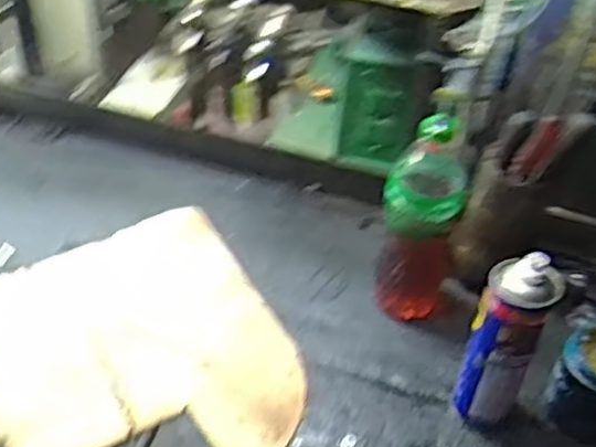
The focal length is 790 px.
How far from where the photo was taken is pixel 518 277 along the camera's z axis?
2.412 ft

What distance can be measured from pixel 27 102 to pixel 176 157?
23.7cm

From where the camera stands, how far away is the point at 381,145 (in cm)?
122.3

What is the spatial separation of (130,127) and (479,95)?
1.936ft

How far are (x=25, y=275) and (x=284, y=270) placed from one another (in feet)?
1.066

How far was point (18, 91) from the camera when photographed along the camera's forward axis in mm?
1157

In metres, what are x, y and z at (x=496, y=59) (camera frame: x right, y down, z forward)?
(0.318, -0.263, 1.302)

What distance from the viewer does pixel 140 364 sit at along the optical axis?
86.5cm

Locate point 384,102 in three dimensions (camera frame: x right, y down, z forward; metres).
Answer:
(0.124, -0.174, 1.160)

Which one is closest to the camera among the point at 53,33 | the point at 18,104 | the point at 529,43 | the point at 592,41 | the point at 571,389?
the point at 571,389

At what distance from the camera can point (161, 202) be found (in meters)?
1.071

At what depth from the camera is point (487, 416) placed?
0.846m

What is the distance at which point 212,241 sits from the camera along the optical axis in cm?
103.9

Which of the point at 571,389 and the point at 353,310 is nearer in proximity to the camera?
the point at 571,389

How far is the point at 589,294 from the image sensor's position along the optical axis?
0.977 m

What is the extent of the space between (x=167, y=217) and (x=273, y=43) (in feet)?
0.983

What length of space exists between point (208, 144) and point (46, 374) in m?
0.422

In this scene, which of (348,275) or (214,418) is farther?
(348,275)

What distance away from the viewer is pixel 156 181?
1.097 metres

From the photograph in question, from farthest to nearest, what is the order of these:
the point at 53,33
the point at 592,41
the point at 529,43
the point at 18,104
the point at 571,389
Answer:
the point at 53,33
the point at 529,43
the point at 18,104
the point at 592,41
the point at 571,389

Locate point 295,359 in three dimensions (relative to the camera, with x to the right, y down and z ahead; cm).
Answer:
(-0.3, 15.7, 91.2)

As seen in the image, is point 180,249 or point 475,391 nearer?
point 475,391

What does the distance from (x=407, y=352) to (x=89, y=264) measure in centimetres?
40.5
